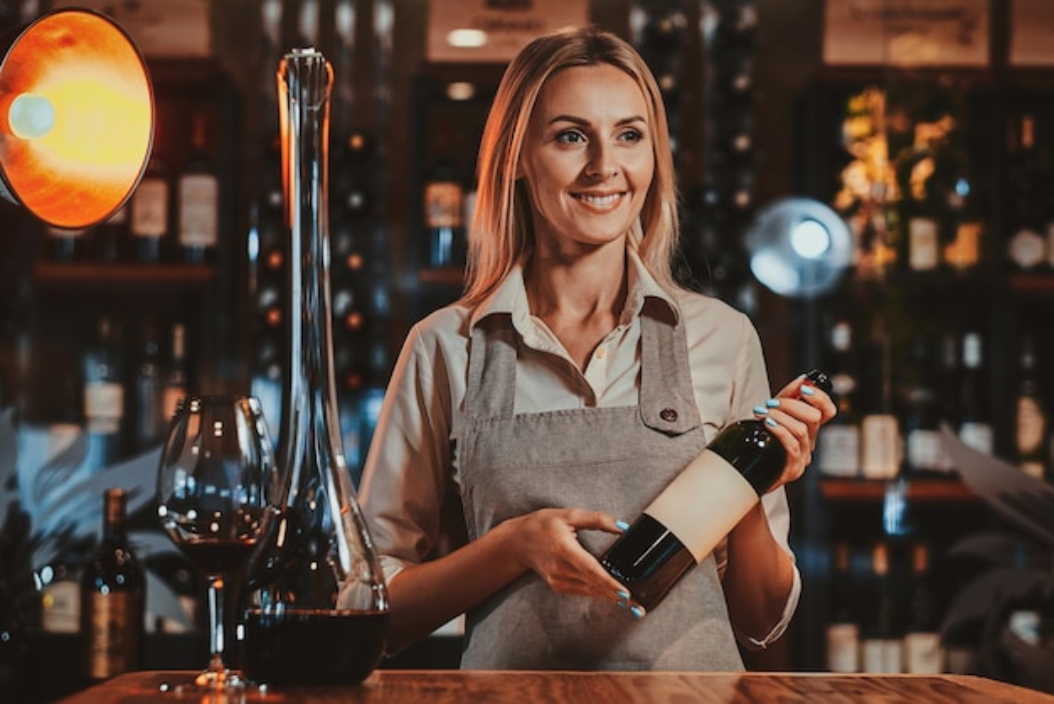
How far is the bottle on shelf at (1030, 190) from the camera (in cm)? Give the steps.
Edges: (1030, 113), (1029, 268)
True span ≈ 38.7 cm
Span in pixels = √((1030 - 1029)² + (268 - 113)²) = 155 px
Focal length ≈ 1370 px
Depth = focal length · true span / span in pixels = 1370 · 38.7 / 155 = 342.1 cm
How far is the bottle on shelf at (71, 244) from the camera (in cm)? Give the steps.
Edges: (45, 244), (90, 244)
True span ≈ 11.0 cm
Span in pixels = 90 - 45 = 45 px
Depth = focal length · true span / span in pixels = 1370 · 11.0 / 45 = 334.9 cm
